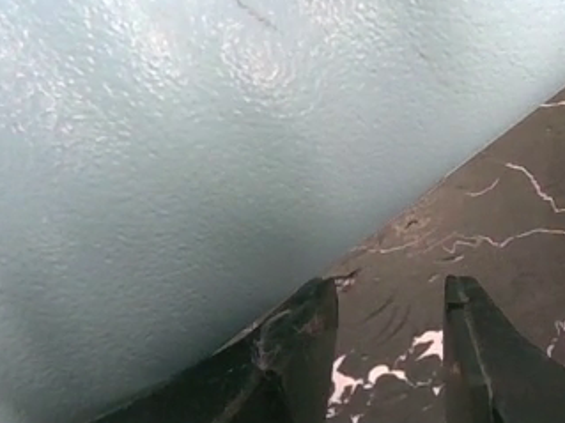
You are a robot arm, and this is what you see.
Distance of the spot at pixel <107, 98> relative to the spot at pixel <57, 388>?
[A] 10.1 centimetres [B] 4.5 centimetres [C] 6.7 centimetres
[B] 4.5 centimetres

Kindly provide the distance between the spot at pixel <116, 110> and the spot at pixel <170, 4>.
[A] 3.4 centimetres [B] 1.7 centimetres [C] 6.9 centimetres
[B] 1.7 centimetres

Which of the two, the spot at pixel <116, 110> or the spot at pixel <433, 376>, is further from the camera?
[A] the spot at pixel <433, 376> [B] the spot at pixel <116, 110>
[A] the spot at pixel <433, 376>

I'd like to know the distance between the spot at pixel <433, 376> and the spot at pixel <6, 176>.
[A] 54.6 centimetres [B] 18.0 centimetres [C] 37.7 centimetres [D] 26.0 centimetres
[D] 26.0 centimetres

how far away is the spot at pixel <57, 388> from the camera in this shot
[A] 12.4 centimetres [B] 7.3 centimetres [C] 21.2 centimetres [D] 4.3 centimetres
[A] 12.4 centimetres

